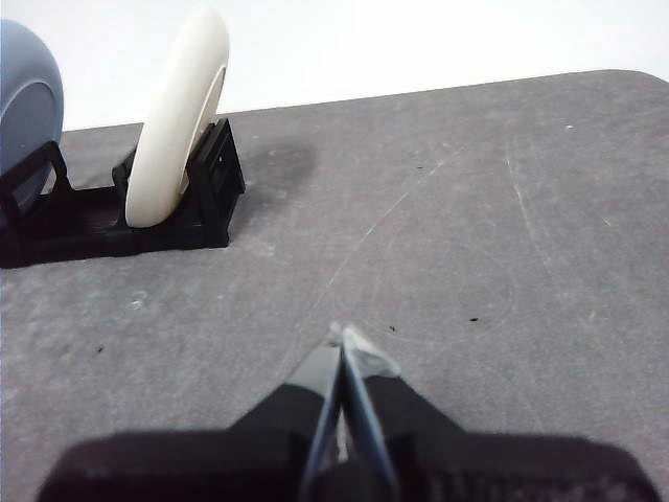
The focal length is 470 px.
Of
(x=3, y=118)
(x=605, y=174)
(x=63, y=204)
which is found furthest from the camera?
(x=63, y=204)

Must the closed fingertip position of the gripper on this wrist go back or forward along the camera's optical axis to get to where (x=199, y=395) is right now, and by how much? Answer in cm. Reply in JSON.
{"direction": "forward", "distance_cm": 14.1}

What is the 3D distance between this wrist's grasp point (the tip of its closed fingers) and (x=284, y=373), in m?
0.160

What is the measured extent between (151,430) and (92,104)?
65.3 cm

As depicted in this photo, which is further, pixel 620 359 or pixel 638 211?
pixel 638 211

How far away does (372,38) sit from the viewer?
0.695 metres

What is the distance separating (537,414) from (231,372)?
17.4 centimetres

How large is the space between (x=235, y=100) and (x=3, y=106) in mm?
412

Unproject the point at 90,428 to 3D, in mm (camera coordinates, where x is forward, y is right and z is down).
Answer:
(264, -141, 100)

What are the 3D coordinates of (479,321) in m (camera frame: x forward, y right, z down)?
(0.302, 0.087, 0.046)

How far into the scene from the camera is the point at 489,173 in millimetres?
472

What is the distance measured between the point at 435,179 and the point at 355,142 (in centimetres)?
14.6

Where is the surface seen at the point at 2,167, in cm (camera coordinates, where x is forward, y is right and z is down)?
(39.0, -28.1, -6.8)

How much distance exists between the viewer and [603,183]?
1.404ft

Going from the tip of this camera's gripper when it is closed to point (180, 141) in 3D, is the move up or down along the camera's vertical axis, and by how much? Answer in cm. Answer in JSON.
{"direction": "up", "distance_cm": 10.2}

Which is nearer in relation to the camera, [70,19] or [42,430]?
[42,430]

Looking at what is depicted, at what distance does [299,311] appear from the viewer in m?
0.329

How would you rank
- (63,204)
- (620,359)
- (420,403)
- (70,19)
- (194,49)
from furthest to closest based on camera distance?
(70,19)
(63,204)
(194,49)
(620,359)
(420,403)

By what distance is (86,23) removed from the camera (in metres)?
0.682

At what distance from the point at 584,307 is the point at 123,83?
713 mm

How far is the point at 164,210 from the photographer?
0.380 metres

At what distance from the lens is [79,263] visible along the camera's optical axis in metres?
0.414

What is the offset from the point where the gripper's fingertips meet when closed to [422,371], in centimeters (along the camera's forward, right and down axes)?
(13.8, 4.6, 4.5)

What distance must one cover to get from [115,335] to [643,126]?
0.566 meters

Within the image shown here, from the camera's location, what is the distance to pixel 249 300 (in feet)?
1.131

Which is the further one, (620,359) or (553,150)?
(553,150)

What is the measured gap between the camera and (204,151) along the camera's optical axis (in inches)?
15.27
